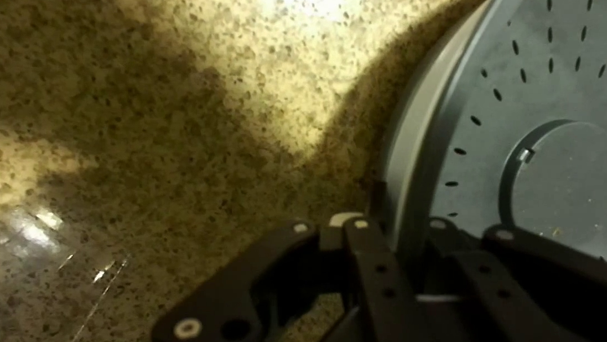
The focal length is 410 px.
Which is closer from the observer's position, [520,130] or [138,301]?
[520,130]

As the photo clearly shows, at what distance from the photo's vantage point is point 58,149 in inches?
7.34

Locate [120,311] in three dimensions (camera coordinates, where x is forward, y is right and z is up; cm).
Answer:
(20.7, -9.2, -7.1)

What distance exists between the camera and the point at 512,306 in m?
0.08

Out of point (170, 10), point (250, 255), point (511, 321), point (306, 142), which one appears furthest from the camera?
point (306, 142)

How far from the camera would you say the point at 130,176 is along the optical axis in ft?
0.64

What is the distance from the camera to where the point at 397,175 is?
13.6 cm

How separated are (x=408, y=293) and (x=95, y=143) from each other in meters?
0.16

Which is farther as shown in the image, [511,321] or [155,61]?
[155,61]

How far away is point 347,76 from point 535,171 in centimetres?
9.8

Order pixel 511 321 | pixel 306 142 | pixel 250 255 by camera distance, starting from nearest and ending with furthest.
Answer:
pixel 511 321 → pixel 250 255 → pixel 306 142

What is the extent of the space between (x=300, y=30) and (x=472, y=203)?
0.11 m

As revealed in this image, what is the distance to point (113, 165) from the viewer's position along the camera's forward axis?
191mm

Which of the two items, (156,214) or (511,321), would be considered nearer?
(511,321)

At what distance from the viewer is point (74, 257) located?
19.8 centimetres

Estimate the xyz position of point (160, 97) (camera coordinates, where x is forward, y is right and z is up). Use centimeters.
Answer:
(18.8, -6.6, 3.4)

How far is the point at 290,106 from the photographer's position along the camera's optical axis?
198mm

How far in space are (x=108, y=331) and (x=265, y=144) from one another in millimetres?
124

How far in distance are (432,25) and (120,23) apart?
0.14 m

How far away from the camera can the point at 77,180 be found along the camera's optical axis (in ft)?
0.62

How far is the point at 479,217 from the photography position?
18.5 centimetres

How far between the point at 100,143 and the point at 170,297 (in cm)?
8.4

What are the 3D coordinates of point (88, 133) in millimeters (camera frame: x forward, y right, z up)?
(187, -97, 17)
